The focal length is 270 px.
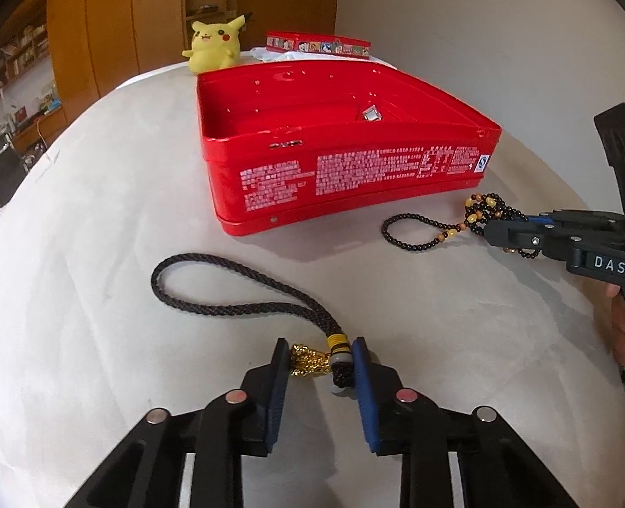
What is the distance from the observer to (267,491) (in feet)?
0.251

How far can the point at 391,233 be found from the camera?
175mm

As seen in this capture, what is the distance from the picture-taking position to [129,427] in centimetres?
8.6

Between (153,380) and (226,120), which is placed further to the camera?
(226,120)

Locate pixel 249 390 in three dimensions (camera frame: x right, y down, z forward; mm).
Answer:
(-22, 46, 81)

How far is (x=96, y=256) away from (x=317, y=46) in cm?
70.4

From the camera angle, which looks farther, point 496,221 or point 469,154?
point 469,154

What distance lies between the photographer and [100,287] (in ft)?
0.442

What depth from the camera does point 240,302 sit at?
0.136m

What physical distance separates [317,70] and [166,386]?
0.373 meters

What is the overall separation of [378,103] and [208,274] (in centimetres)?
34.4

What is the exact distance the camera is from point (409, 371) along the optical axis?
11.5 centimetres

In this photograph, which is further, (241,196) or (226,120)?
(226,120)

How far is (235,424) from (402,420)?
50 millimetres

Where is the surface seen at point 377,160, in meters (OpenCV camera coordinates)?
(0.041, -0.061, 0.162)

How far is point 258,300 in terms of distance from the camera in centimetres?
13.8

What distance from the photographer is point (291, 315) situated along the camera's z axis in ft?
0.436

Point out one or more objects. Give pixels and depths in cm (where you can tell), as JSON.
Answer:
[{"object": "gold charm", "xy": [305, 360], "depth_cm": 11.6}, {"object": "red tin", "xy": [342, 185], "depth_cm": 16.8}, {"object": "black braided cord", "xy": [233, 307]}, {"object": "bracelet", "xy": [408, 237]}]
